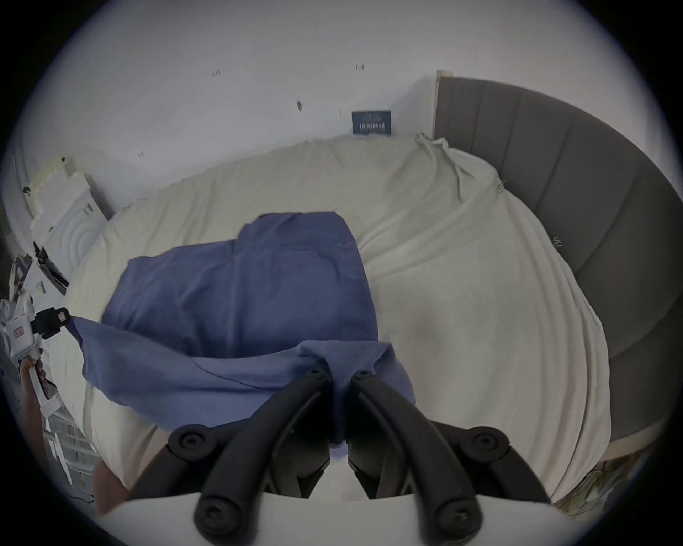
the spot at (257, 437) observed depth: 4.4 cm
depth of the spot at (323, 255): 27.8 cm
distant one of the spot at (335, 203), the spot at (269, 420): The spot at (335, 203)
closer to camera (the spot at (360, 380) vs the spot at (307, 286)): The spot at (360, 380)
